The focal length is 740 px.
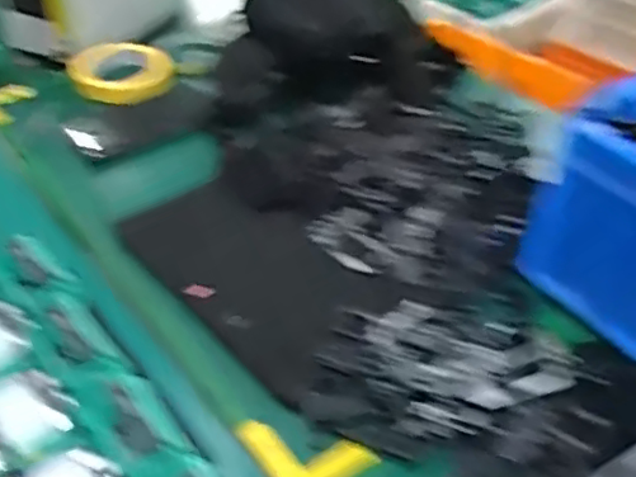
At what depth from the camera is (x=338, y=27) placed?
77.1cm

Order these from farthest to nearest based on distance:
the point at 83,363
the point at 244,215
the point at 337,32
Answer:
the point at 337,32
the point at 244,215
the point at 83,363

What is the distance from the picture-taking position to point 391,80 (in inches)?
30.53

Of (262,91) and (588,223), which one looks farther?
(262,91)

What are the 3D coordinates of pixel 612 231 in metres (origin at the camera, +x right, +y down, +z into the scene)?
(0.215, -0.004, 0.584)

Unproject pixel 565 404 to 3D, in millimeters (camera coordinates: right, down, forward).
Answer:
(160, 109, 508)

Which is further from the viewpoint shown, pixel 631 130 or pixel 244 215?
pixel 244 215

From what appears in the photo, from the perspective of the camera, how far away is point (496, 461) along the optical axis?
492mm

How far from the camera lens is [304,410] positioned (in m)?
0.522

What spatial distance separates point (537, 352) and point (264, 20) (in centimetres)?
46.9

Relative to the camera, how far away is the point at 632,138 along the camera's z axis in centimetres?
53.1

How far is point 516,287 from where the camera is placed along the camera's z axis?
635mm

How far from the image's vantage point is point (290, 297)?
0.593 meters

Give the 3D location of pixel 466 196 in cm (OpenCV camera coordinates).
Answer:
(13.1, -3.7, 69.2)

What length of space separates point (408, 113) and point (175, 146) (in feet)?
0.785

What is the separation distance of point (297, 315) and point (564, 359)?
0.191m

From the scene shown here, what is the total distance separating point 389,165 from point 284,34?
0.682 ft

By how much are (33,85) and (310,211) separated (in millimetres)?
408

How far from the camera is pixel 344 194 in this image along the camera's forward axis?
67.2 centimetres

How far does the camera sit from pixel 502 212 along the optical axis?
0.693 meters

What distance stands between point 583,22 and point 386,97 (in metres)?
1.315

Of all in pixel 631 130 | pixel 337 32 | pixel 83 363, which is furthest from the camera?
pixel 337 32

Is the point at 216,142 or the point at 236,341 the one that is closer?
the point at 236,341
